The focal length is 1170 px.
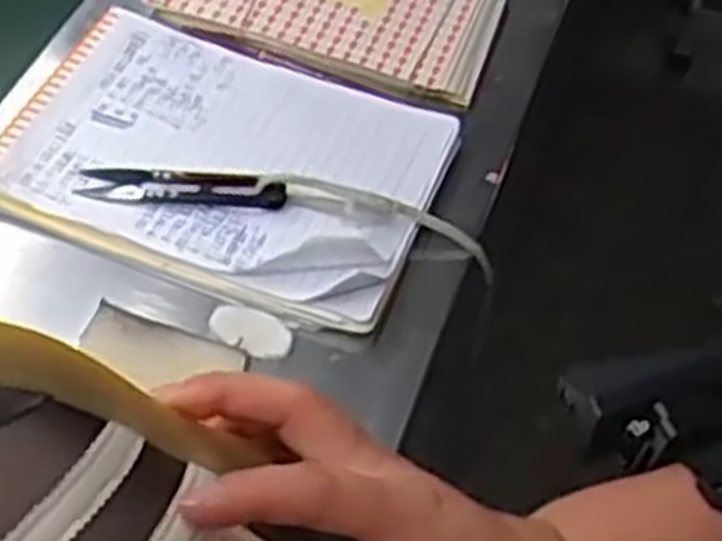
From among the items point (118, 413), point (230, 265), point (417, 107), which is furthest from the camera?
point (417, 107)

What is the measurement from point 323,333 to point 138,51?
0.21m

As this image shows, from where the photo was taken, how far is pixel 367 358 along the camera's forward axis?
0.55 metres

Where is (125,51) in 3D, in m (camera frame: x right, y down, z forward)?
(-0.130, -0.121, 0.643)

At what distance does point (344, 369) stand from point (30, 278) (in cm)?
16.0

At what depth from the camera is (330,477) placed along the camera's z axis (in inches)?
13.45

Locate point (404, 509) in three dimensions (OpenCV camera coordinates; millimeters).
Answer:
(13, 73, 357)

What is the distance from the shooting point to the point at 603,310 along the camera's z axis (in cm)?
148.0

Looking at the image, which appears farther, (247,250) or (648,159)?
(648,159)

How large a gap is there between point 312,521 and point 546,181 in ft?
3.91

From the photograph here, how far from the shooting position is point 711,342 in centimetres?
152.2

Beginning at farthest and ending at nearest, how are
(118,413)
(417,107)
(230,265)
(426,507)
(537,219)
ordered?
(537,219) > (417,107) > (230,265) > (426,507) > (118,413)

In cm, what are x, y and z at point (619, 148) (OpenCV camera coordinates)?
(34.5, -16.3, 155.1)

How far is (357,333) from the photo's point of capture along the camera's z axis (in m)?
0.55

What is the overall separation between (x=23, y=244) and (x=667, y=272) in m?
1.11

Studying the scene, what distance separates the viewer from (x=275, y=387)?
368mm

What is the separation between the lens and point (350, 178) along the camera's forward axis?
64.9 cm

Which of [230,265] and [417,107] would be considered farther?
[417,107]

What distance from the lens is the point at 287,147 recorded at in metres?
0.65

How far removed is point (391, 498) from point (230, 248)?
23.6 centimetres

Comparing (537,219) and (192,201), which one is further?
(537,219)

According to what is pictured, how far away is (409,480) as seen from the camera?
0.37 meters

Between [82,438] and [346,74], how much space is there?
392 millimetres
